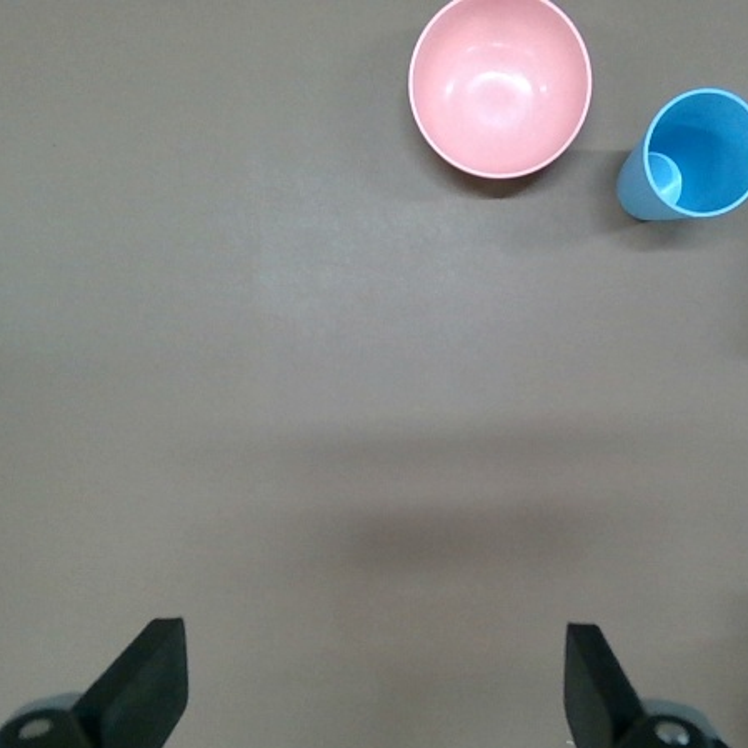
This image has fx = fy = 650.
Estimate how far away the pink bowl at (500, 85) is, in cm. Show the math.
True span ≈ 13.7 cm
Opposite edges: (408, 89), (590, 89)
Span in pixels = 590 - 408 = 182 px
Depth = focal length × true span / span in pixels = 650 × 13.7 / 182 = 48.9 cm
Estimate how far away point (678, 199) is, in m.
0.531
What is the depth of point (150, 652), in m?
0.131
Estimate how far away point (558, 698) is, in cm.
59.0
